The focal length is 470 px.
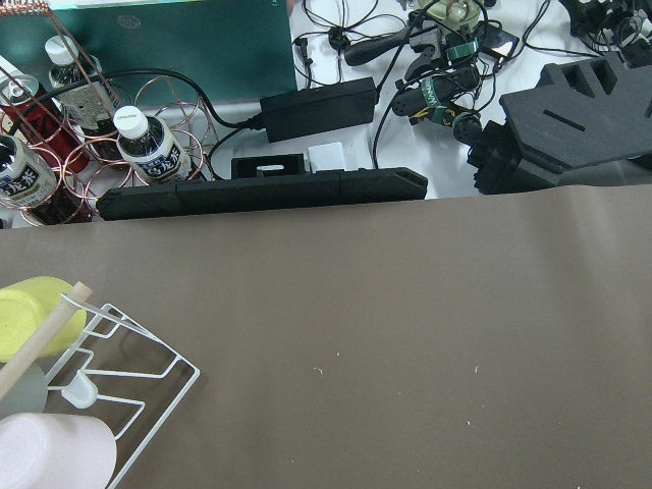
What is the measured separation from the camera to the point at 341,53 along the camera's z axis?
779 millimetres

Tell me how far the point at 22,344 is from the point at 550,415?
1.584 ft

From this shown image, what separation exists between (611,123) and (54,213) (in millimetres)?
702

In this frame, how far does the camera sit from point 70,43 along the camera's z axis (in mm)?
535

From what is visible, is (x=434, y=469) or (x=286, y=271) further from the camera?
(x=286, y=271)

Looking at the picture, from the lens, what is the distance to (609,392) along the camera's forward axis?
49.0 cm

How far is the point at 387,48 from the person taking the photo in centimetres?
73.3

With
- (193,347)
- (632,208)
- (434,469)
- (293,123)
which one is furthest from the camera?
(293,123)

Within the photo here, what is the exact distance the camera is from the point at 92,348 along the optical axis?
0.52m

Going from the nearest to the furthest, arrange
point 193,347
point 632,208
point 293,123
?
point 193,347 < point 632,208 < point 293,123

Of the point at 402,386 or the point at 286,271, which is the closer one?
the point at 402,386

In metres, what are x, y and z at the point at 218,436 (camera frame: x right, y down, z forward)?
(-0.110, 0.193, 0.482)

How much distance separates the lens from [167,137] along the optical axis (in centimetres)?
52.1

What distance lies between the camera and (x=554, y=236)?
55.0 centimetres

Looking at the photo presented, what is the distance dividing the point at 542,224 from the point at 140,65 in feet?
1.76

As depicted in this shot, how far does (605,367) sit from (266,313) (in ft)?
1.20

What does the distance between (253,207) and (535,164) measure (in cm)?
34.5

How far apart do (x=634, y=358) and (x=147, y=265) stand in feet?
1.79

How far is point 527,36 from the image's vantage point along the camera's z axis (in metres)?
0.79

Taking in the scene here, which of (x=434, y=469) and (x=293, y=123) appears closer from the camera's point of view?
(x=434, y=469)

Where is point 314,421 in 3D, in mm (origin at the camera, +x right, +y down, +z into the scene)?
(-13, 179, 486)

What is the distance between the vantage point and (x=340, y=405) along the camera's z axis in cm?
49.1

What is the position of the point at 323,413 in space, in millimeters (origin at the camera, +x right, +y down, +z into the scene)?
(-3, 171, 488)
